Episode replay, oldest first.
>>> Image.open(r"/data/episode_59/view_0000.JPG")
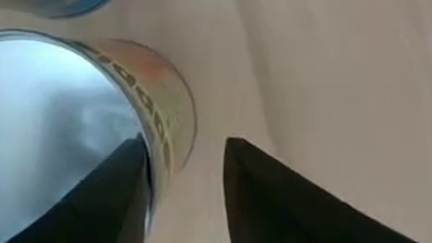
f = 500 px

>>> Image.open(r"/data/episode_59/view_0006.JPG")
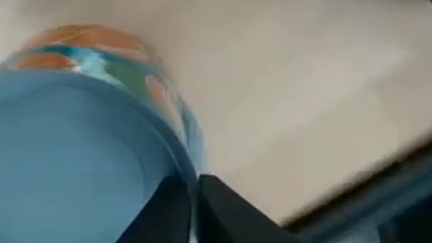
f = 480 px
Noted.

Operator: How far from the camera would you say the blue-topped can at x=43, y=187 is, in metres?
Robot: 0.111
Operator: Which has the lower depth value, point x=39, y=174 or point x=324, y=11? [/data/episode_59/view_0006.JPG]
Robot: point x=39, y=174
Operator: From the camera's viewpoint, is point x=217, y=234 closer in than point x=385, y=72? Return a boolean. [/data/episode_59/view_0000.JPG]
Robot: true
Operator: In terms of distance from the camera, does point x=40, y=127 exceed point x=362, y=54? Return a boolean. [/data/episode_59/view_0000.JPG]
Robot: false
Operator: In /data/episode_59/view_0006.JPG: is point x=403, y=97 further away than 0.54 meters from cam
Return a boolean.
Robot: false
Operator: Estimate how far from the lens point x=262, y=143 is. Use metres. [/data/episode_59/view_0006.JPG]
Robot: 0.266
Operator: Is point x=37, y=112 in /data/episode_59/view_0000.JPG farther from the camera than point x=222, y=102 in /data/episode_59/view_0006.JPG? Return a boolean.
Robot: false
